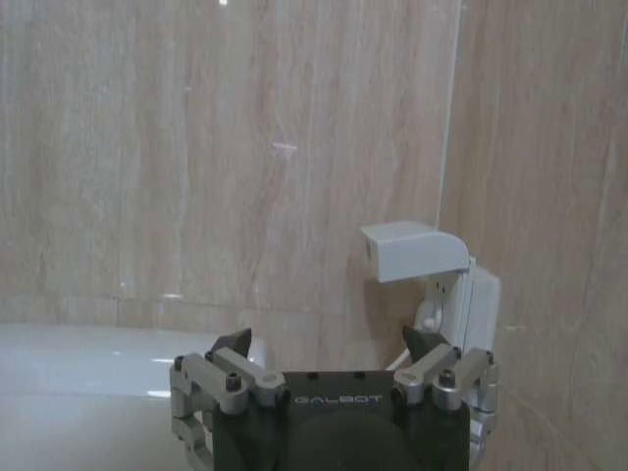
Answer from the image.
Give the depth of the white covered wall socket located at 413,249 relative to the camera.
It's 352 mm away.
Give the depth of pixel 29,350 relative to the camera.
It's 346 mm away.
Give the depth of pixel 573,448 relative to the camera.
It's 303 mm away.
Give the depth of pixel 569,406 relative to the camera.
It's 305 mm away.
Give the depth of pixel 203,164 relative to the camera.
It's 427 mm away.
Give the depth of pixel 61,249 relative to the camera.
It's 416 mm away.
